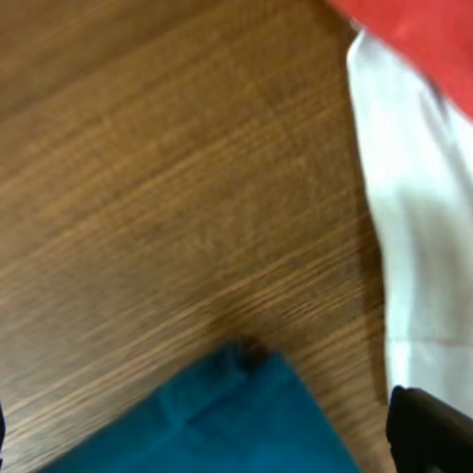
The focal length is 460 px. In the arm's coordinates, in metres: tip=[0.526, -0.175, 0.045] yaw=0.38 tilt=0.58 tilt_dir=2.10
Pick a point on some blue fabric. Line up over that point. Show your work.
Blue fabric: pixel (230, 433)
Going straight down, the gripper lands at: (221, 371)
Error right in the picture ≈ 0.003 m
Error up in the picture ≈ -0.019 m
Picture right, in the arm's axes = (cos(yaw), sin(yaw)) = (cos(0.38), sin(0.38)) = (0.929, 0.371)
Picture up, in the arm's axes = (-sin(yaw), cos(yaw)) = (-0.371, 0.929)
Move = error right × picture right + error up × picture up = 0.003 × (0.929, 0.371) + (-0.019) × (-0.371, 0.929) = (0.010, -0.017) m
Target = tip + move = (0.526, -0.175) + (0.010, -0.017) = (0.536, -0.192) m
Distance to move = √(0.010² + (-0.017)²) = 0.01972 m
Lined up to begin with (within 0.02 m)? 0.01972 < 0.02, so yes
